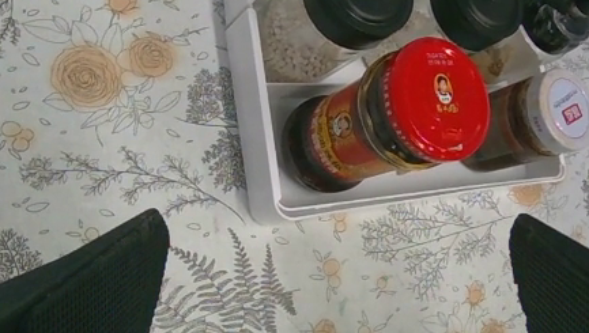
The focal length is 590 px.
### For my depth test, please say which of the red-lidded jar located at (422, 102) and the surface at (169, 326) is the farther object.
The surface at (169, 326)

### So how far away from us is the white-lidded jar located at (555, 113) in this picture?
15.3 in

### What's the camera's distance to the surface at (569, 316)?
4.1 in

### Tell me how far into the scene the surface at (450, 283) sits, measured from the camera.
17.6 in

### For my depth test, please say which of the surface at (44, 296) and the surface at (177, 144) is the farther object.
The surface at (177, 144)

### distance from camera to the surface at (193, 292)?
14.2 in

